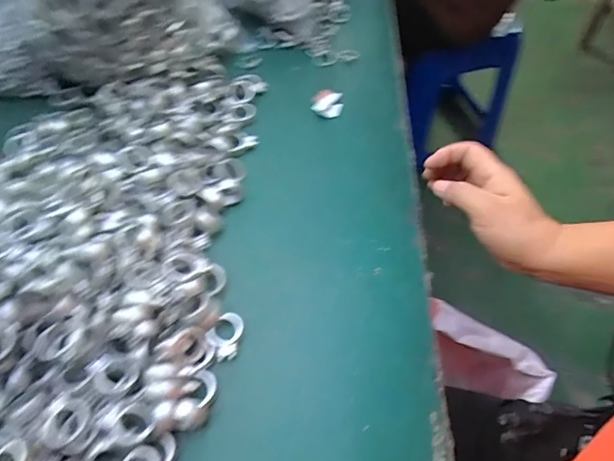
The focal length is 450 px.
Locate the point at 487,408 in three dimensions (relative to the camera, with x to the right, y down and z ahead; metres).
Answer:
(0.175, 0.172, 0.432)

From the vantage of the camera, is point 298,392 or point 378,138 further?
point 378,138

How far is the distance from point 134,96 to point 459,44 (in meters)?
0.850

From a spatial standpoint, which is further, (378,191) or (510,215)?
(378,191)

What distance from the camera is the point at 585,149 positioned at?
126.4cm

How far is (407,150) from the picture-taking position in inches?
17.89

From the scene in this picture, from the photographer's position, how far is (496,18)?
94.8 cm

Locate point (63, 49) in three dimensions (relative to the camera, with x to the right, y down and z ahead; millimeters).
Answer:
(-234, -174, 427)

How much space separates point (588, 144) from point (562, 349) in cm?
62.2

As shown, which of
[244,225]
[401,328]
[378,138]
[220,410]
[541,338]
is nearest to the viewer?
[220,410]

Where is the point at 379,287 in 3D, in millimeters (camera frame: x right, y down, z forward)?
(61, 48, 373)

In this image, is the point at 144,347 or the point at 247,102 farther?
the point at 247,102

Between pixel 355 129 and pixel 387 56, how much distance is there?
0.119 meters

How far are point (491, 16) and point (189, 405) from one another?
0.972 m

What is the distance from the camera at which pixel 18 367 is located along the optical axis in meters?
0.317

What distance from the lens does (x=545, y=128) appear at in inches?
49.13

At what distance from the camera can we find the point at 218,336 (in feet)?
1.121

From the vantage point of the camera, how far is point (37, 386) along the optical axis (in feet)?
1.051

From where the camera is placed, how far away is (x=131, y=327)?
321mm

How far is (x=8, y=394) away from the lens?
30.8cm

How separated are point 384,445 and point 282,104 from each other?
35.3 cm

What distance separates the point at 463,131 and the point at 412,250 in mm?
1053

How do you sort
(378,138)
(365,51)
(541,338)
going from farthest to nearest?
(541,338), (365,51), (378,138)
